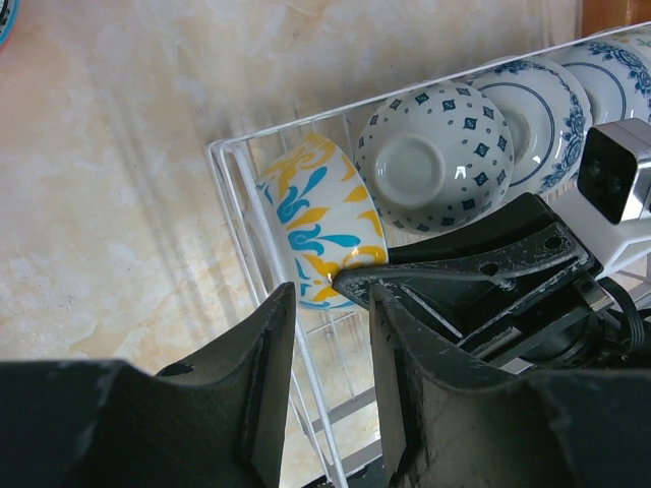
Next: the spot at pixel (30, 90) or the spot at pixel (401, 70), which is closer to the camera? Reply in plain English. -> Checking the spot at pixel (30, 90) against the spot at pixel (401, 70), the one with less depth is the spot at pixel (30, 90).
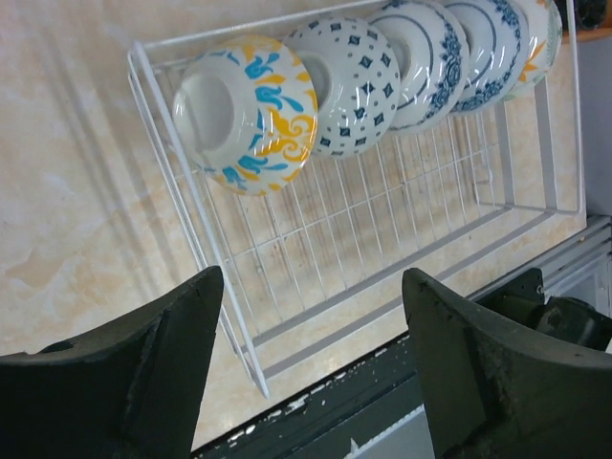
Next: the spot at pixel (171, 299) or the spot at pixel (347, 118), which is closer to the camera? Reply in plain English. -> Checking the spot at pixel (171, 299) against the spot at pixel (347, 118), the one with less depth is the spot at pixel (171, 299).
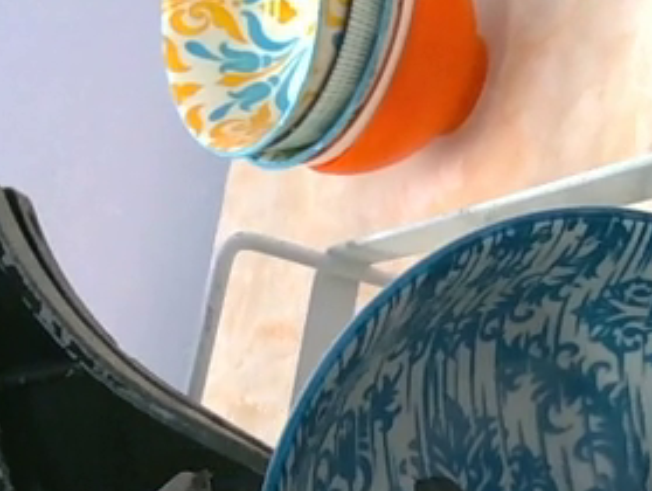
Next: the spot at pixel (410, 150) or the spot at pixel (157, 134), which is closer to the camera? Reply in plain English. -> Checking the spot at pixel (410, 150) against the spot at pixel (157, 134), the one with less depth is the spot at pixel (410, 150).
